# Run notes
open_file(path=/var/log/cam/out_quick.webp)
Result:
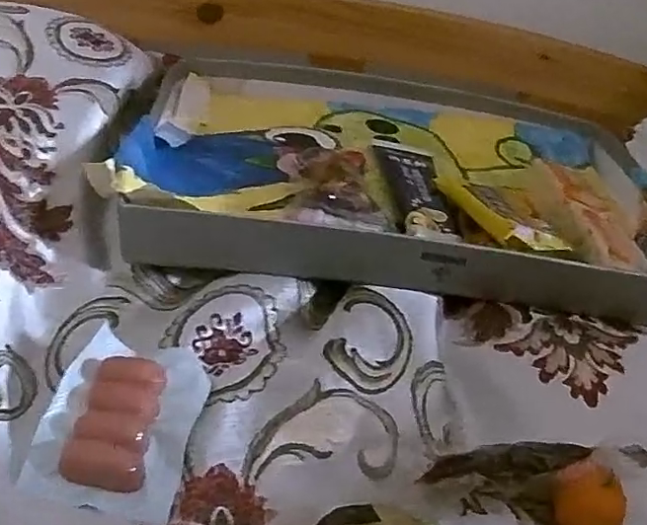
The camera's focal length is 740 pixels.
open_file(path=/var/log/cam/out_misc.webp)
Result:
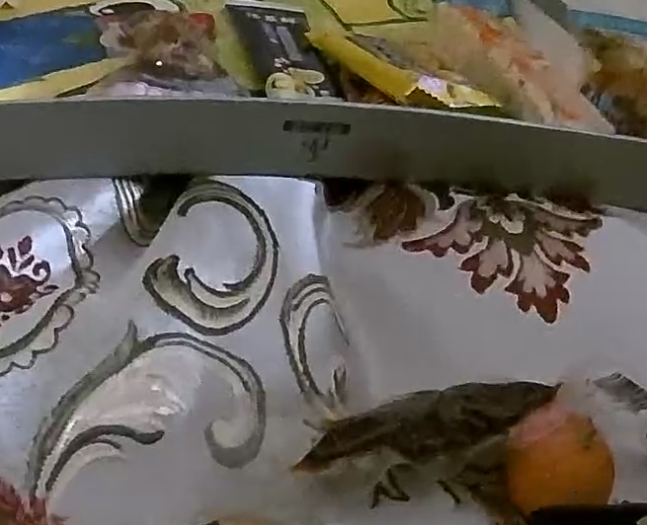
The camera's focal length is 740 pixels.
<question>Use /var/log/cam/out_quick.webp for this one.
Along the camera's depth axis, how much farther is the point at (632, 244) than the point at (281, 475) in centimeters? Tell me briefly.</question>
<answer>12.7 cm more distance.</answer>
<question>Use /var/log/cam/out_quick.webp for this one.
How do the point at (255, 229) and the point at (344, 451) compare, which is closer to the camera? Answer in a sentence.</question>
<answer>Pretty sure it's the point at (344, 451).</answer>
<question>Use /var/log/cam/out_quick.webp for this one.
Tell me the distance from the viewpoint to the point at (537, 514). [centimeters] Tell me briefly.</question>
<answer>Approximately 30.9 cm.</answer>
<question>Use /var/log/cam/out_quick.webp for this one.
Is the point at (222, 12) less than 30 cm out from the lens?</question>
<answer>no</answer>
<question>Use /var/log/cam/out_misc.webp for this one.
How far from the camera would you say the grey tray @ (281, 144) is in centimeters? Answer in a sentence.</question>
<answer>That's 26.7 cm.</answer>
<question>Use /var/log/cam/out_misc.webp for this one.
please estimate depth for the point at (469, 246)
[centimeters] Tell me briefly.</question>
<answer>27.1 cm or so.</answer>
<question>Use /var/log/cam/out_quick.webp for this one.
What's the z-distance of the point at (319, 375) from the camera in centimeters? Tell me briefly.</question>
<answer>Around 33.0 cm.</answer>
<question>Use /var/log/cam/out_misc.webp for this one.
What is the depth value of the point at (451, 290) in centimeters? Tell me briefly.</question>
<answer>26.0 cm from the camera.</answer>
